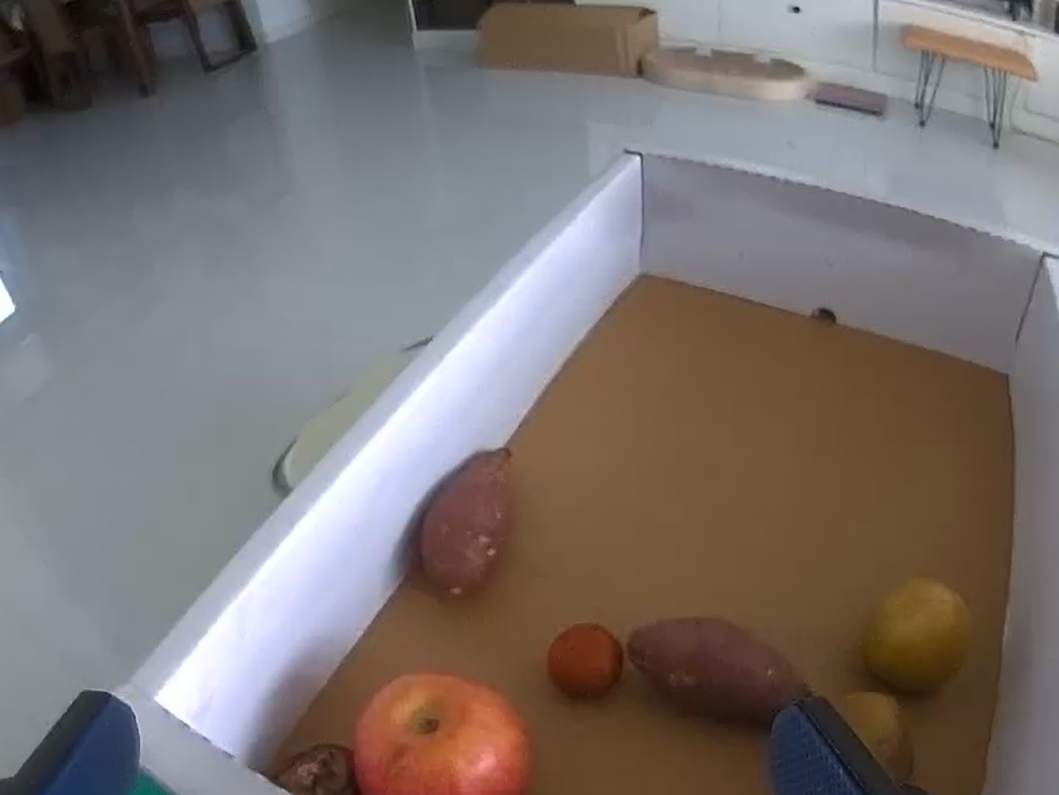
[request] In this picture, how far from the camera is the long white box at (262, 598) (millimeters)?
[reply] 281mm
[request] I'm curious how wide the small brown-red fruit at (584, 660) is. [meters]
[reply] 0.034m
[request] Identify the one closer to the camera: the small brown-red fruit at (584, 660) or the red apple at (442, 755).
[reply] The red apple
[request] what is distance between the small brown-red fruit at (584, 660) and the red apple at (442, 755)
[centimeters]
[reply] 8.4cm
